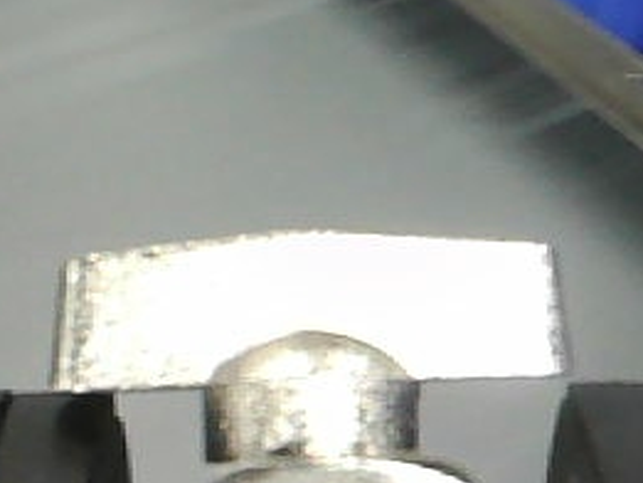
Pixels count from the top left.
Looking at this photo, is pixel [486, 225] farther from the camera than the flat bright lever plate at [311, 314]?

yes

depth of pixel [306, 168]
In feet, please. No need to be exact.

Looks like 6 feet.

delta depth pixel [173, 149] vs pixel [565, 70], in feet? No need to be exact.

Estimated 1 foot.

Depth-wise, which is further back, pixel [336, 336] or pixel [375, 97]?

Pixel [375, 97] is the farther one.

Tell me the distance from the viewpoint to pixel [624, 149]. In feet, please. No need to be exact.

About 6 feet from the camera.

How distant is the flat bright lever plate at [311, 314] from pixel [173, 149], in feet? No need to be exact.

Roughly 6 feet in a straight line.

